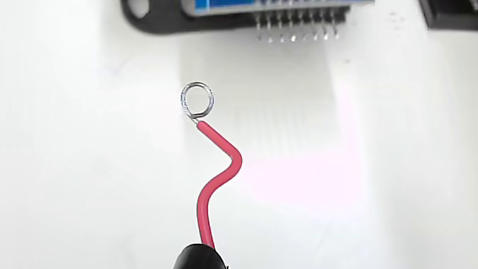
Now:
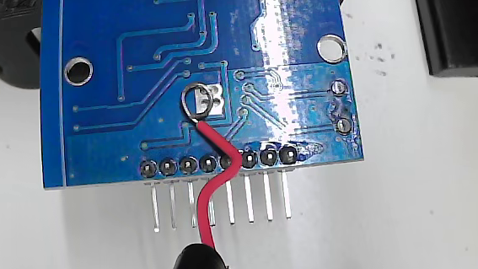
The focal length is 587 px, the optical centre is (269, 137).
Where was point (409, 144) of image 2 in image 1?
[417, 66]
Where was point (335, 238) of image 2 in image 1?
[371, 118]
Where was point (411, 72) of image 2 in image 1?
[415, 27]
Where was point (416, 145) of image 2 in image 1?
[422, 67]
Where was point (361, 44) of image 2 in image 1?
[381, 13]
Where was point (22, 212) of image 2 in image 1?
[149, 105]
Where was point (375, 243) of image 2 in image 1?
[400, 123]
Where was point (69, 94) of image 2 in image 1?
out of view
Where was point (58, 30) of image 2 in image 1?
out of view
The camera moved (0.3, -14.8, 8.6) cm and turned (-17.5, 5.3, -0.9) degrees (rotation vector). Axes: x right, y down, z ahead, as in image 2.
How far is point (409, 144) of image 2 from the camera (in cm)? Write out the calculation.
Same point in image 1: (417, 66)
Lens distortion: too large to triangulate
Estimated depth ≈ 23.6 cm
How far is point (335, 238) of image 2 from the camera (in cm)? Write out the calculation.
Same point in image 1: (371, 118)
Lens distortion: small
Corrected for the turn = (371, 118) rotated by (17.5, -5.3, 0.9) degrees = (321, -67)
Shift in y = -67 − 238 = -305 px
Pixels from centre = -67 − 137 = -204 px
Depth = (focal length × move down − pixels from centre × move ahead) / shift = (587 × (-14.8) − (-204) × 8.6) / (-305) = (-8687.6 − (-1754.4)) / (-305) = -6933.2 / (-305) = 22.7 cm
